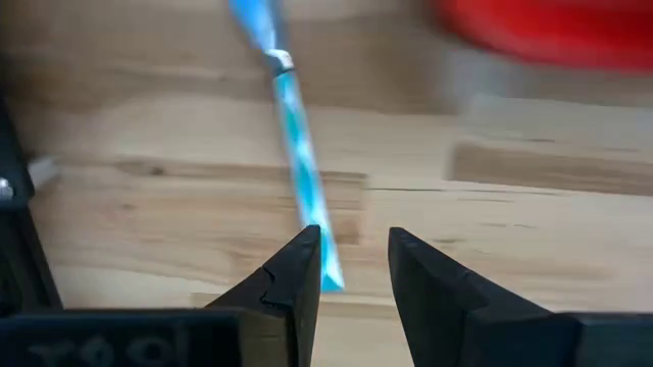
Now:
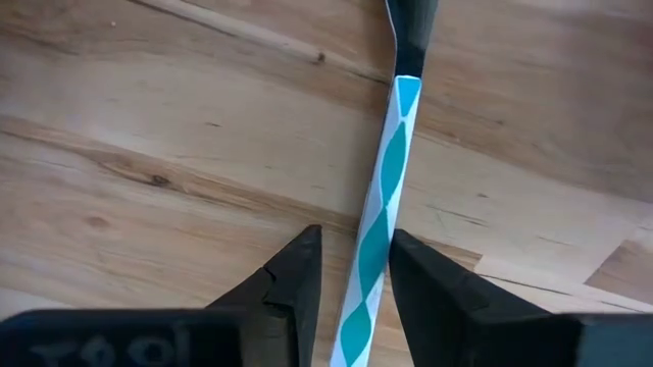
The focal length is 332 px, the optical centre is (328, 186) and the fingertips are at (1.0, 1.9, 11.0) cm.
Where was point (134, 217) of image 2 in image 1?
[149, 198]
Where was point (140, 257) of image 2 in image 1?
[159, 225]
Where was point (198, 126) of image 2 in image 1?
[173, 134]
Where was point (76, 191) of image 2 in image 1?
[113, 189]
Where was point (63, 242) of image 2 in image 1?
[113, 225]
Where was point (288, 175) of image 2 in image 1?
[233, 150]
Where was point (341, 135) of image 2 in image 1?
[255, 118]
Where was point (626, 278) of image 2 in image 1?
[476, 170]
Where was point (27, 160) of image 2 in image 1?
[84, 176]
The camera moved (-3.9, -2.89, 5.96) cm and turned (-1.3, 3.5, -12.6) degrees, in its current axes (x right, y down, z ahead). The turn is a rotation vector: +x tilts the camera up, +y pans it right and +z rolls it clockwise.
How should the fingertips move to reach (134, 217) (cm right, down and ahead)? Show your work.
Match in image 1: (149, 198)
Lens distortion: small
With the camera's turn undone = (149, 198) rotated by (1.3, -3.5, 12.6) degrees = (125, 148)
Shift in y = 148 - 217 = -69 px
Pixels from centre = 148 - 186 = -38 px
Depth = (focal length × move down - pixels from centre × move ahead) / shift = (332 × (-2.89) - (-38) × 5.96) / (-69) = (-959.48 - (-226.48)) / (-69) = -733 / (-69) = 10.6 cm
Right of the camera = (x - centre x) × depth / focal length = (134 - 328) × 10.6 / 332 = -6.2 cm
Down from the camera = (y - centre y) × depth / focal length = (217 - 186) × 10.6 / 332 = 1.0 cm
Offset = (right, down, depth) - fingertips = (-6.2, 1.0, 10.6) - (1.0, 1.9, 11.0) = (-7.2, -0.9, -0.4) cm
Between the fingers? no
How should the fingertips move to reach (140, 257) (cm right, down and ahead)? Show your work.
Match in image 1: (159, 225)
Lens distortion: small
With the camera's turn undone = (159, 225) rotated by (1.3, -3.5, 12.6) degrees = (129, 177)
Shift in y = 177 - 257 = -80 px
Pixels from centre = 177 - 186 = -9 px
Depth = (focal length × move down - pixels from centre × move ahead) / shift = (332 × (-2.89) - (-9) × 5.96) / (-80) = (-959.48 - (-53.64)) / (-80) = -905.84 / (-80) = 11.3 cm
Right of the camera = (x - centre x) × depth / focal length = (140 - 328) × 11.3 / 332 = -6.4 cm
Down from the camera = (y - centre y) × depth / focal length = (257 - 186) × 11.3 / 332 = 2.4 cm
Offset = (right, down, depth) - fingertips = (-6.4, 2.4, 11.3) - (1.0, 1.9, 11.0) = (-7.4, 0.5, 0.3) cm
Between the fingers? no
